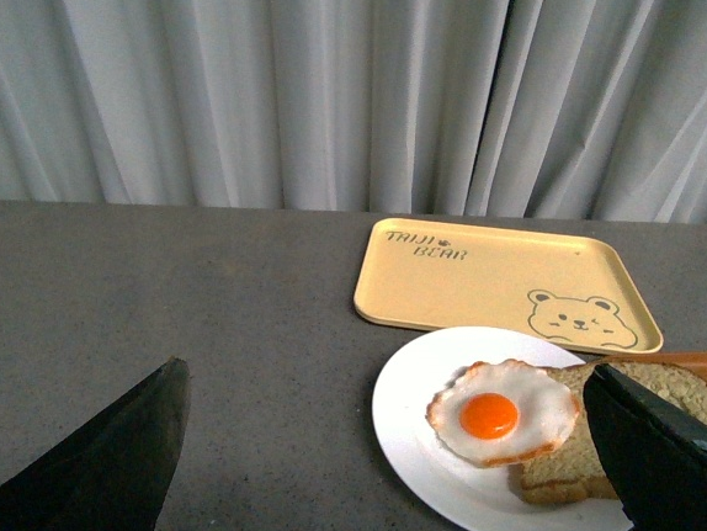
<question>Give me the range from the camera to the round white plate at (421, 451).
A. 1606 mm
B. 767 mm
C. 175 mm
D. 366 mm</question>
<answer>D</answer>
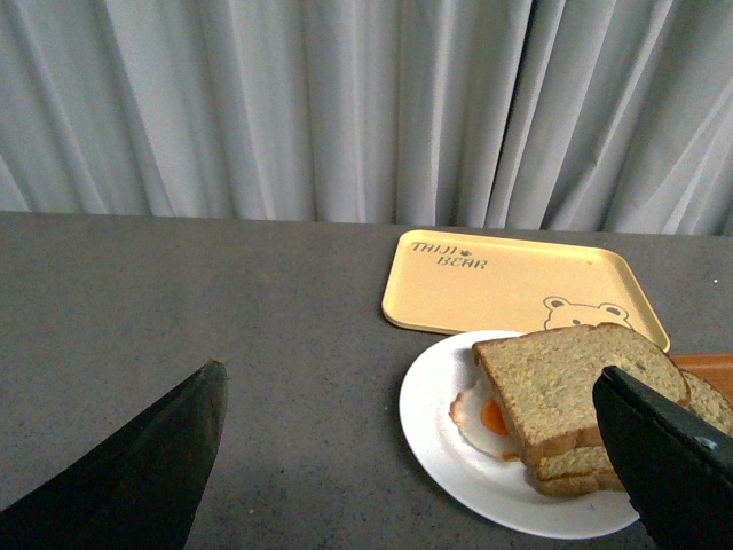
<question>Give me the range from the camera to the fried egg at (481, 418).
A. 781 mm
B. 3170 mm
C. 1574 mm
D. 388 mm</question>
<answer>D</answer>
